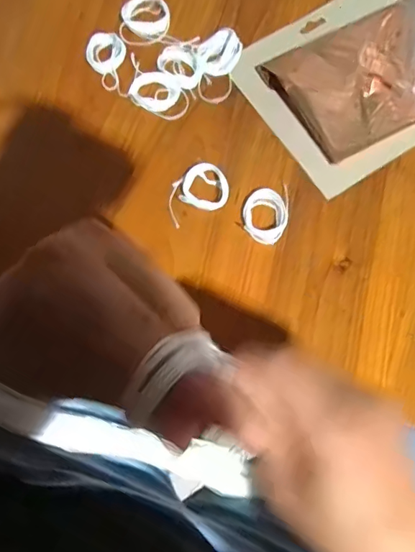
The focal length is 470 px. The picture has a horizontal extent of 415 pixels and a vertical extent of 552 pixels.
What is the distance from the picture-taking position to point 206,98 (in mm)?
421

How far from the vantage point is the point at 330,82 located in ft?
1.371

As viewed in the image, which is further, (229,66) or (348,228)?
(229,66)

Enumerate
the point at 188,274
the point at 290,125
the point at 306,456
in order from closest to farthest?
the point at 306,456 < the point at 188,274 < the point at 290,125

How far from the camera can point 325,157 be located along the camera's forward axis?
1.321ft

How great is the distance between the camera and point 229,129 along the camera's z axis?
1.360 feet

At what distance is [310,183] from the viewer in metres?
0.402

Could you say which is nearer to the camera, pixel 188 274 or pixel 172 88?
pixel 188 274

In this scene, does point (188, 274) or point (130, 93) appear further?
point (130, 93)

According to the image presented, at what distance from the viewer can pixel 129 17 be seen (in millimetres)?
437

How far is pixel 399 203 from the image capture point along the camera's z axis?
1.296ft

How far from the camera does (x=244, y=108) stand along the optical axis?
0.420m

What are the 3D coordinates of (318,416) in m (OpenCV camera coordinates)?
(0.048, 0.061, 0.205)

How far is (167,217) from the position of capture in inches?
15.22

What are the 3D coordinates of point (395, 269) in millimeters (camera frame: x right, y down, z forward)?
(149, -5, 377)

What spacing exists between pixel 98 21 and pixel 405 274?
14.00 inches

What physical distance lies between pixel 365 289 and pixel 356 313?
0.068ft

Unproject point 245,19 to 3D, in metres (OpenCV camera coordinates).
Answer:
(0.036, -0.242, 0.450)

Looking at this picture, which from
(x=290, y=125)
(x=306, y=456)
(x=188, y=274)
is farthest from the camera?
(x=290, y=125)

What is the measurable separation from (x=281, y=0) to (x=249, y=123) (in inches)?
5.47

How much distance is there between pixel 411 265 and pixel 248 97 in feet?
0.658

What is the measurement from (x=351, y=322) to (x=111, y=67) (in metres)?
0.305

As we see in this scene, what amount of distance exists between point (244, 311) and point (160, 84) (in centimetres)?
21.7
